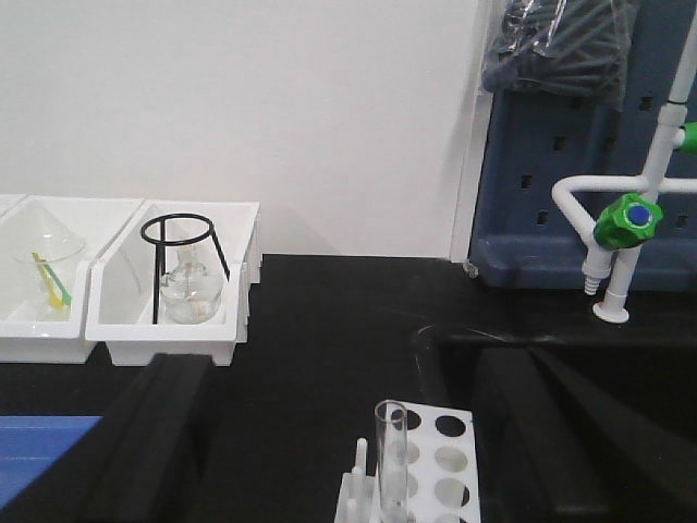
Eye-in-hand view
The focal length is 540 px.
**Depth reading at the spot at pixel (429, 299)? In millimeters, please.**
737

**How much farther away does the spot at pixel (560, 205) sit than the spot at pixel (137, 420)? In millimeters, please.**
493

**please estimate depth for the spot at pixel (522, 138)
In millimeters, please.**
730

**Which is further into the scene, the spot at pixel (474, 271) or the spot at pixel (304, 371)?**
spot at pixel (474, 271)

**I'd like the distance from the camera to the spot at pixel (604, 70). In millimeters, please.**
628

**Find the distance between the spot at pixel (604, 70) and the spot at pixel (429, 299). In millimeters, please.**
351

